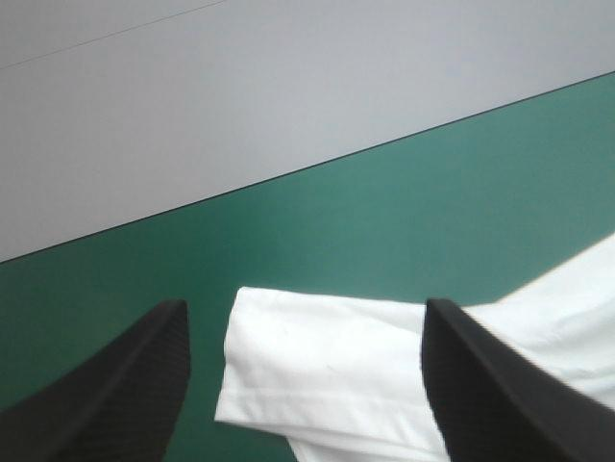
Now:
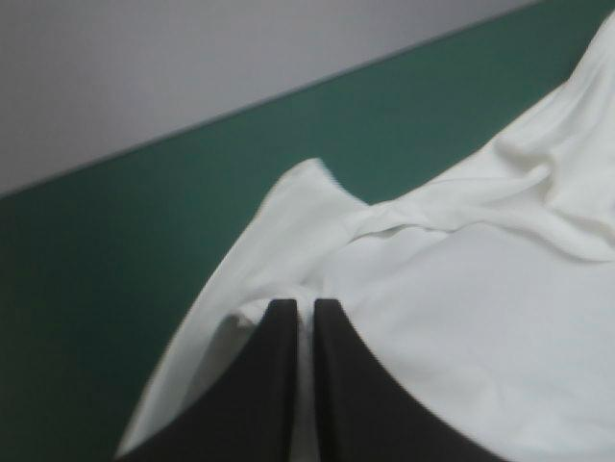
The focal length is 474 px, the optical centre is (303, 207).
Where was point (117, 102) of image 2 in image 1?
[260, 120]
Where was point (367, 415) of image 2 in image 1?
on the gripper
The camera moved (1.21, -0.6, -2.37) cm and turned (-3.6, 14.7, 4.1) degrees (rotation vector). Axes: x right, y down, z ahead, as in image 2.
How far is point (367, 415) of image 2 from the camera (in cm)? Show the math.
Same point in image 1: it moves with the camera, so can't triangulate
Estimated depth ≈ 6.9 cm
